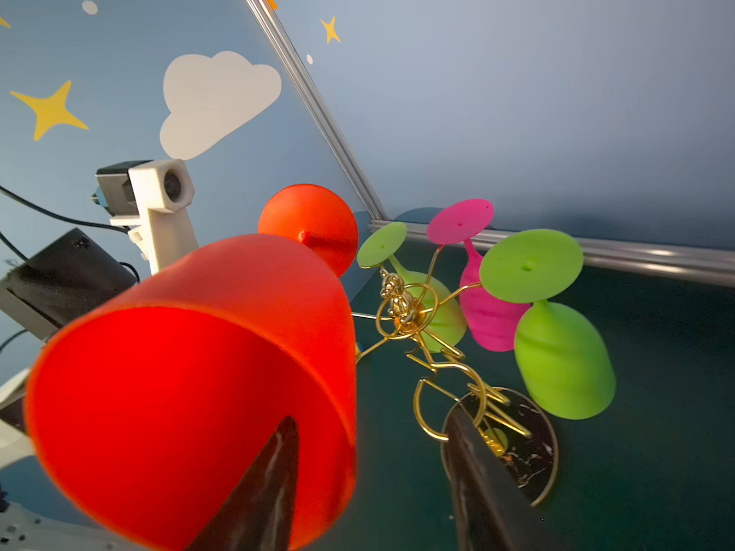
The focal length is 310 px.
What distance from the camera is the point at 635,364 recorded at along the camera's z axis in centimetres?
44.2

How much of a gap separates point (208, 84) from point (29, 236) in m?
0.429

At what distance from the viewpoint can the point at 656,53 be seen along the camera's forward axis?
0.327 m

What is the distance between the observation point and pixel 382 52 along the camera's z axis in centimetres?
55.2

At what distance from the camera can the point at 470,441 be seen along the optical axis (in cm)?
8.1

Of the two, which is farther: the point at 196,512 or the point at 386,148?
the point at 386,148

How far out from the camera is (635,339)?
460 millimetres

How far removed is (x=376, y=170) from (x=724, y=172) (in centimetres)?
63.4

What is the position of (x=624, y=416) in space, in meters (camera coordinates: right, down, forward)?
(0.330, 0.169, 0.413)

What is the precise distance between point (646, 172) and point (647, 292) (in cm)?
18.4

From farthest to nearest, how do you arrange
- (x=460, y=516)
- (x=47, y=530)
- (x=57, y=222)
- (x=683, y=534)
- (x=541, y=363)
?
(x=57, y=222) → (x=47, y=530) → (x=683, y=534) → (x=541, y=363) → (x=460, y=516)

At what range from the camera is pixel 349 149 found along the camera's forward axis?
0.844m

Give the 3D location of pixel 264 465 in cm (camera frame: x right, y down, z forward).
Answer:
(-2.4, 4.1, 7.4)

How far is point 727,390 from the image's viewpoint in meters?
0.377

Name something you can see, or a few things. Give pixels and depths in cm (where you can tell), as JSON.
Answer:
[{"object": "rack", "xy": [404, 310], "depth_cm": 29.7}, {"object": "red wine glass", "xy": [209, 381]}]

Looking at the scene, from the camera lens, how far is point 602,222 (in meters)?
0.507

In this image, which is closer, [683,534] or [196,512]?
[196,512]
